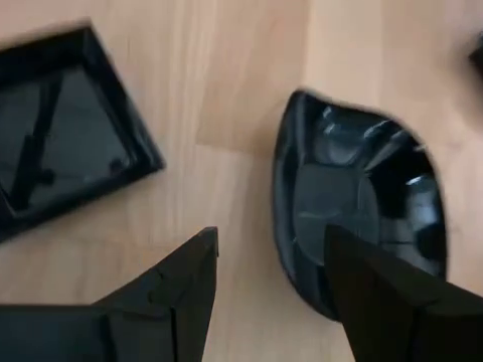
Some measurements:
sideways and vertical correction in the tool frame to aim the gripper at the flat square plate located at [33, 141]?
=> 8.2 cm to the left / 3.0 cm up
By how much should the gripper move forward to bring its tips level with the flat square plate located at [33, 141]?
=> around 1.5 cm
